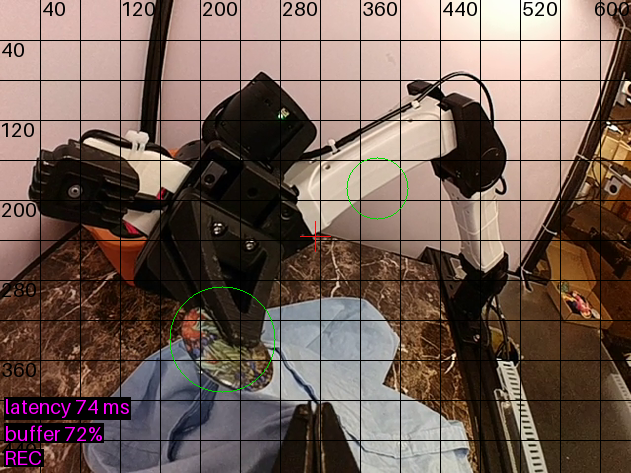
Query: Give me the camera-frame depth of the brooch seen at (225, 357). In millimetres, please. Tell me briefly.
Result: 125 millimetres.
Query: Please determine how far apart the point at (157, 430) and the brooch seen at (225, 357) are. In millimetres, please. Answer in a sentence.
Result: I'd say 247 millimetres.
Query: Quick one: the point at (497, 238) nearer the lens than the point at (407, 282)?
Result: yes
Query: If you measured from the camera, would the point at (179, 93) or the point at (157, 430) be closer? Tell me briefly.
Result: Closer: the point at (157, 430)
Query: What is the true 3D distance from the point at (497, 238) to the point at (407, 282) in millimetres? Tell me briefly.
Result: Approximately 235 millimetres.
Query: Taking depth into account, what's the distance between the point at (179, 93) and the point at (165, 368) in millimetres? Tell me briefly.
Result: Around 626 millimetres.
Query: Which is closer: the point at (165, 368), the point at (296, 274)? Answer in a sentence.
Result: Pretty sure it's the point at (165, 368).
